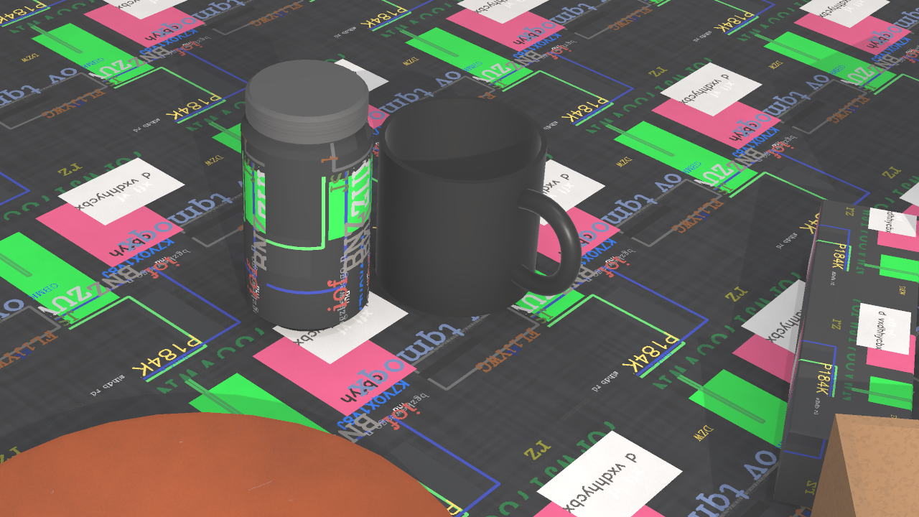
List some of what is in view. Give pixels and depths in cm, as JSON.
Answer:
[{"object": "jar", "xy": [306, 194], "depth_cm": 74.5}]

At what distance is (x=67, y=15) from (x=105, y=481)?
0.447m

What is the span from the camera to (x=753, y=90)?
1.016m

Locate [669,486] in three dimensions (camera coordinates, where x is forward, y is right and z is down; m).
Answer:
(0.723, 0.092, 0.100)

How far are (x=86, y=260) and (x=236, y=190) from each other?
0.098 m

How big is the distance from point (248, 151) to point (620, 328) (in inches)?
8.05

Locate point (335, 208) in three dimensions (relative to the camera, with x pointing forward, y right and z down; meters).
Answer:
(0.754, -0.057, -0.023)

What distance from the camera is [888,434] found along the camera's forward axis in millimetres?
650

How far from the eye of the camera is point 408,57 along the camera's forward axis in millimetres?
1028

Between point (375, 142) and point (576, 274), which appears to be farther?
point (375, 142)

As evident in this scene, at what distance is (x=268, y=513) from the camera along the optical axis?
687mm

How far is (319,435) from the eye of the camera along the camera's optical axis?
2.327ft

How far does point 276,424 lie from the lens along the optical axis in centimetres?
71.4

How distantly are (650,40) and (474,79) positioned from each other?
12.9cm

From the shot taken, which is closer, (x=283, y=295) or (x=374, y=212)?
(x=283, y=295)

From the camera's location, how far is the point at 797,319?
2.713 feet

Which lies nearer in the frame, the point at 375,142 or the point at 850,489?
the point at 850,489

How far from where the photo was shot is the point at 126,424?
708 millimetres
